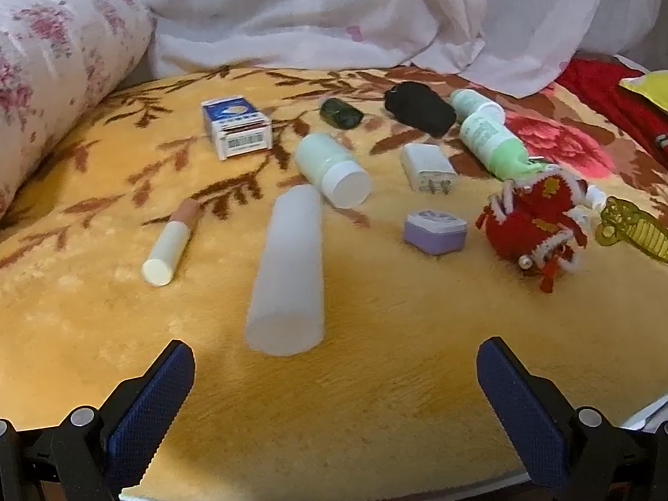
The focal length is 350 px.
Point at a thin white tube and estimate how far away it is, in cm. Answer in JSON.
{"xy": [285, 323], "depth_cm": 13.4}
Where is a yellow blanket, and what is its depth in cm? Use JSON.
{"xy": [55, 315], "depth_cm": 14.8}
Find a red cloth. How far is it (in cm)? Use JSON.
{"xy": [598, 79], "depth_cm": 50.8}
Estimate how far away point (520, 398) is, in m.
0.078
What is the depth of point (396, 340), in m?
0.151
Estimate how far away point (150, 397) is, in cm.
7.8
